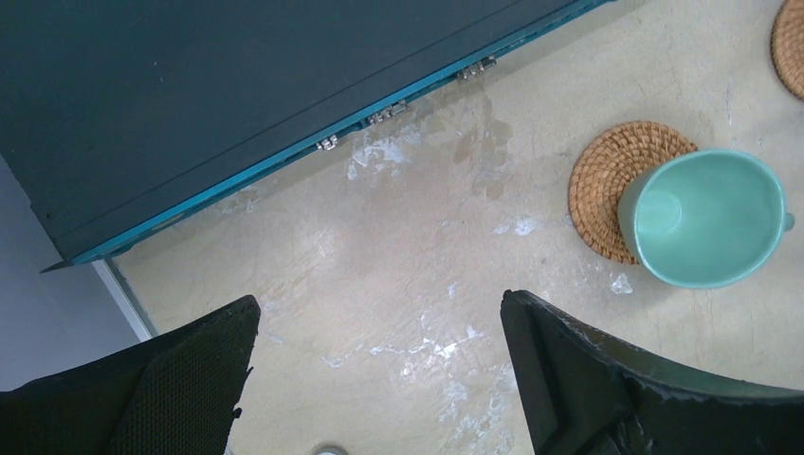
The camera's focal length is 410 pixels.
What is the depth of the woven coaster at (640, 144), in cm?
30.3
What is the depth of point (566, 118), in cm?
30.2
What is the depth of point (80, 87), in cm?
24.8
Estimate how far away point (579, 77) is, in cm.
29.9
